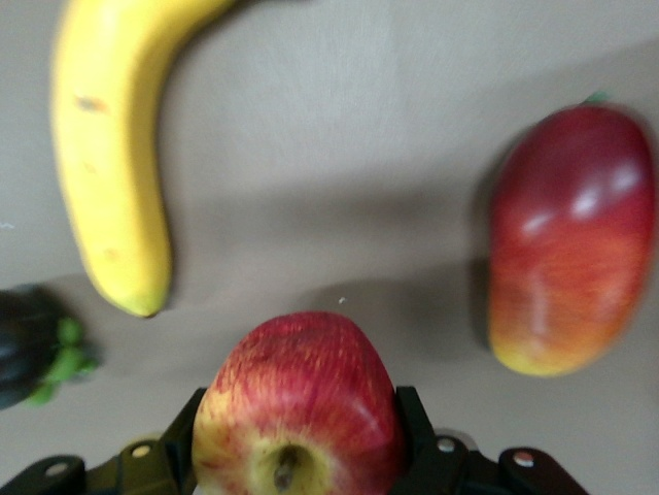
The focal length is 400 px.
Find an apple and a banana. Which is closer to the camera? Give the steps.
Apple: at (296, 418), depth ≈ 11.5 cm
Banana: at (117, 46), depth ≈ 15.9 cm
Comparison: 11.5 < 15.9
Closer to the camera: apple
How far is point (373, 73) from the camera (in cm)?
18.7
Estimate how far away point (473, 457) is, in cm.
11.3
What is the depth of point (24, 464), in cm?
27.1
